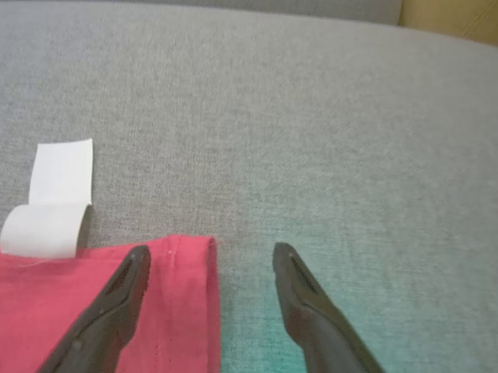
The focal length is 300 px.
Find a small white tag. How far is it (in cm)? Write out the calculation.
Location: (54, 199)
Opposite edges: (32, 172), (92, 172)
Apparent span = 92 - 32 = 60 px
Real span: about 2.6 cm
Depth = focal length * real span / apparent span = 300 * 2.6 / 60 = 13.0 cm
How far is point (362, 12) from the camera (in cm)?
31.5
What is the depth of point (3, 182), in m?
0.13
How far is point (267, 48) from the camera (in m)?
0.18
